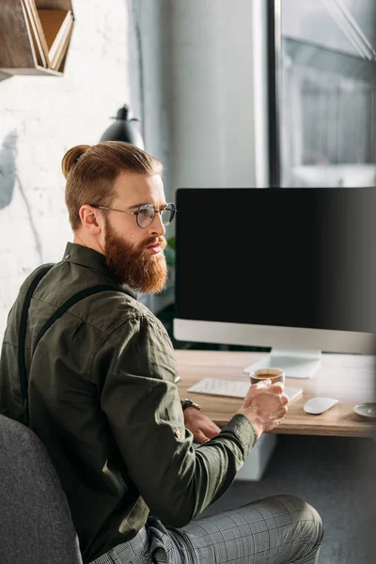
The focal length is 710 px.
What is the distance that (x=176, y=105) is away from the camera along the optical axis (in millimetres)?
2887

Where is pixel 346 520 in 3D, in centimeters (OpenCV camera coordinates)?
(50, 75, 224)

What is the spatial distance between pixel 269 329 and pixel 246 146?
3.86 ft

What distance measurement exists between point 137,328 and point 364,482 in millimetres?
1732

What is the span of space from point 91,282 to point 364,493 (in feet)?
5.34

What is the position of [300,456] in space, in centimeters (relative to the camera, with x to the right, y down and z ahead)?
(43, 67, 272)

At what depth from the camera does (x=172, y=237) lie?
2795 mm

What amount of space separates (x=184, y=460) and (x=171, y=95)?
81.6 inches

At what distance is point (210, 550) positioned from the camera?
1.33m

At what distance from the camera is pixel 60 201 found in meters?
2.04

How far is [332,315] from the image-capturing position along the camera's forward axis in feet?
5.73

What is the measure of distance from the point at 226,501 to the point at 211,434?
1033mm

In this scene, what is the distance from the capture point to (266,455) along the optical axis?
2.63 metres

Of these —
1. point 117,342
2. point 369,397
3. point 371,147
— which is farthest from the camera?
point 371,147

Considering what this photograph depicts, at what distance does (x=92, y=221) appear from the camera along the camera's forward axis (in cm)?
121

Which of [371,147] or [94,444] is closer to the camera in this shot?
[94,444]

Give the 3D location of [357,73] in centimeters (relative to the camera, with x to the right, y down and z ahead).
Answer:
(67, -83, 282)

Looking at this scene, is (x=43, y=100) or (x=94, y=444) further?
(x=43, y=100)

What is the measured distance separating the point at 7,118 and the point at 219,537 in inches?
43.4

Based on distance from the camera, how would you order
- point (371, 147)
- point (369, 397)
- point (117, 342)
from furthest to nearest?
point (371, 147) → point (369, 397) → point (117, 342)

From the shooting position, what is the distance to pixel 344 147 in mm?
2865

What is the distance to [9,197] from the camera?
1.78 metres

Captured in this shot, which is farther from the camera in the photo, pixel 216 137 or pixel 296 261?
pixel 216 137
